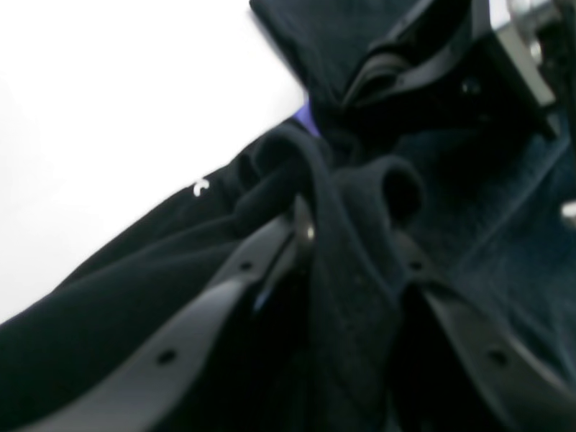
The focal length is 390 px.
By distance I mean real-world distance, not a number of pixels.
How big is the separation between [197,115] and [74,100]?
0.05 metres

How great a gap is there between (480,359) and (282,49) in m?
0.17

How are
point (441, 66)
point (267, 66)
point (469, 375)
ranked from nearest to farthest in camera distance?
point (469, 375), point (441, 66), point (267, 66)

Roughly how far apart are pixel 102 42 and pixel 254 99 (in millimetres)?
73

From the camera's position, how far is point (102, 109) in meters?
0.19

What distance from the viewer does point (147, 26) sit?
195 millimetres

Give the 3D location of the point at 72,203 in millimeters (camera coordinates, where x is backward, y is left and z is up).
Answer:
(-180, 91, 5)

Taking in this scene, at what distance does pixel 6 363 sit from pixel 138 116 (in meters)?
0.11

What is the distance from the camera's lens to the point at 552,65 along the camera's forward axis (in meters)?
0.12

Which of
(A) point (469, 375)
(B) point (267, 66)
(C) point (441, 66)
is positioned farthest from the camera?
(B) point (267, 66)

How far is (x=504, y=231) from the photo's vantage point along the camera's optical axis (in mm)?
174

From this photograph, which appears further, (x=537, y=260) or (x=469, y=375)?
(x=537, y=260)

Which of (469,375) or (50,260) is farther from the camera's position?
(50,260)

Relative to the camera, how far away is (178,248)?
0.492 feet

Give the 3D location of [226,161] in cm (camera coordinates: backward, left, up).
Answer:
(-18.4, 2.7, 2.5)

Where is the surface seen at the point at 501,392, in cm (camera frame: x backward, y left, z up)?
(-5.2, -3.0, -2.5)

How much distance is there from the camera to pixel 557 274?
17.1 centimetres

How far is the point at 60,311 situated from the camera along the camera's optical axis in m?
0.14

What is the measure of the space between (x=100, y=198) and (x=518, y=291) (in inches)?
7.58

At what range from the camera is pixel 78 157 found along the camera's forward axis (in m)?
0.18

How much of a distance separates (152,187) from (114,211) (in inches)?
0.73

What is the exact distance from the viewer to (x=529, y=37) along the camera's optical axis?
0.12 metres

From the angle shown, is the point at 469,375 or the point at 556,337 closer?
the point at 469,375
